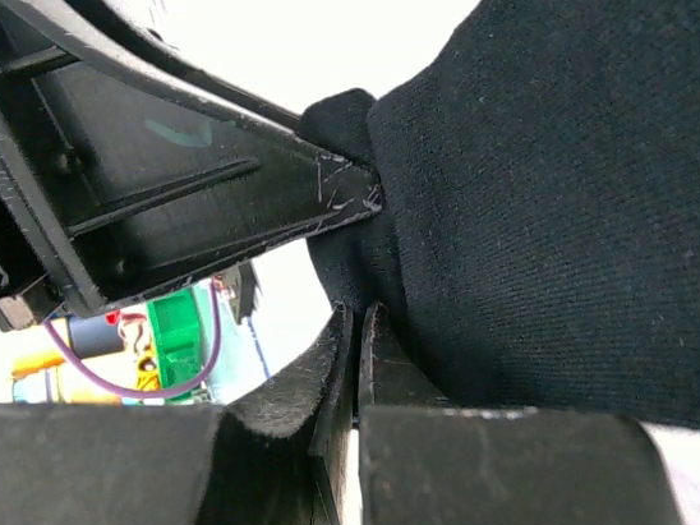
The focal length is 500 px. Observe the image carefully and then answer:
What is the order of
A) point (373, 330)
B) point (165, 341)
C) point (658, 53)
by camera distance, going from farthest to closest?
point (165, 341), point (373, 330), point (658, 53)

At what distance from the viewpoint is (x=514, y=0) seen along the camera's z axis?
8.8cm

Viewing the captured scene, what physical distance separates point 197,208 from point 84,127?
0.033 meters

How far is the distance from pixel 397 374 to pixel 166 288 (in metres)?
0.074

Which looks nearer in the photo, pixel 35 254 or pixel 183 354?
pixel 35 254

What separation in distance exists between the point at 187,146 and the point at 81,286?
0.145 ft

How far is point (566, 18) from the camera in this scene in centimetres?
7.9

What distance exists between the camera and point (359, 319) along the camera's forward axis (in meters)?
0.134

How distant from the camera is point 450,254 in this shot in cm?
11.8

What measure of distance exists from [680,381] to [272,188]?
10.1cm

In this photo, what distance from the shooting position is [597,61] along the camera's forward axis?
76 millimetres

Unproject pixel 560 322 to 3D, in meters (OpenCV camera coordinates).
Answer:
(0.039, 0.011, 0.092)

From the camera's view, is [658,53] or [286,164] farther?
[286,164]

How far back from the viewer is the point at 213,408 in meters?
0.035

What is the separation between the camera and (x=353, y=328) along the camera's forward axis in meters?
0.121

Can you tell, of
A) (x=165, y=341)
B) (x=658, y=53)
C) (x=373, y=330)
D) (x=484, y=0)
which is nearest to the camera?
(x=658, y=53)

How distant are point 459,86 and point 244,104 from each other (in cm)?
6.9

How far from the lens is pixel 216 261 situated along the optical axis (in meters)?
0.136

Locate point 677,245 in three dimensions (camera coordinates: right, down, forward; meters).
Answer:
(0.048, -0.002, 0.070)

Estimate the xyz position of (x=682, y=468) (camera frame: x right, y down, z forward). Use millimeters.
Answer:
(57, 35, 82)

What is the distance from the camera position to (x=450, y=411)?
3.3cm

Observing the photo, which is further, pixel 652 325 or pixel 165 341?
pixel 165 341
